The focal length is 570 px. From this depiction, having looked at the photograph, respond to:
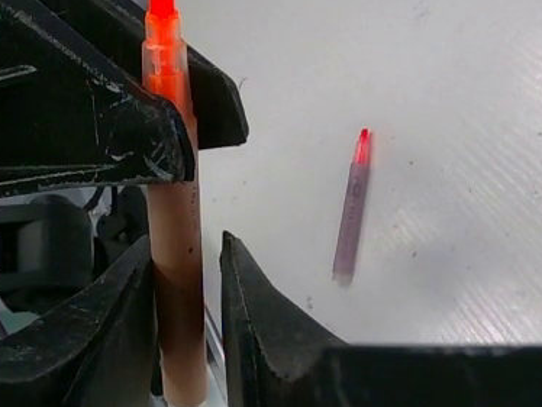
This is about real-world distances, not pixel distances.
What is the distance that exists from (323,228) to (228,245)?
28.0cm

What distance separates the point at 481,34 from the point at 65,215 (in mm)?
313

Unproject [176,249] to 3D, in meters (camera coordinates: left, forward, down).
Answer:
(0.020, 0.117, 0.010)

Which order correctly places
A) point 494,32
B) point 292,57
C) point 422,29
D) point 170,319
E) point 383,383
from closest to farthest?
point 383,383 → point 170,319 → point 494,32 → point 422,29 → point 292,57

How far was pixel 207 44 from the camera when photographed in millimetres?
541

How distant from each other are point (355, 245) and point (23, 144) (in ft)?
0.980

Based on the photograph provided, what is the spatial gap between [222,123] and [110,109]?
2.2cm

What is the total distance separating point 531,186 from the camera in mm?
329

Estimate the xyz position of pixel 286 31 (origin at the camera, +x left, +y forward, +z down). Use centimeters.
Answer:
(-1.2, 47.5, -14.5)

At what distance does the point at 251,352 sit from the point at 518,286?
0.277 m

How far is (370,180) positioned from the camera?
395mm

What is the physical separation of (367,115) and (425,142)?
50mm

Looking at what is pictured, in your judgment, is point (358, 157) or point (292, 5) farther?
point (292, 5)

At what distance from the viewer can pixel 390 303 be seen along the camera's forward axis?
368 millimetres

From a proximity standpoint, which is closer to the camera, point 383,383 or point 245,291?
point 383,383

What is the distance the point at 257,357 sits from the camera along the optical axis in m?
0.079

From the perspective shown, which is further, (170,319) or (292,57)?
(292,57)

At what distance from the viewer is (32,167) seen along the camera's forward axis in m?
0.116

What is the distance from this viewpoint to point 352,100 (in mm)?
418

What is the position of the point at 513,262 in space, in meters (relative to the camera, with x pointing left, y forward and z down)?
(-0.132, 0.327, 0.032)

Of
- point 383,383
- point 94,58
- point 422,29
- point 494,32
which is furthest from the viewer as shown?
point 422,29

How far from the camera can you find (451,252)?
0.350 meters

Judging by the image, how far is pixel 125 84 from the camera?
3.80 inches
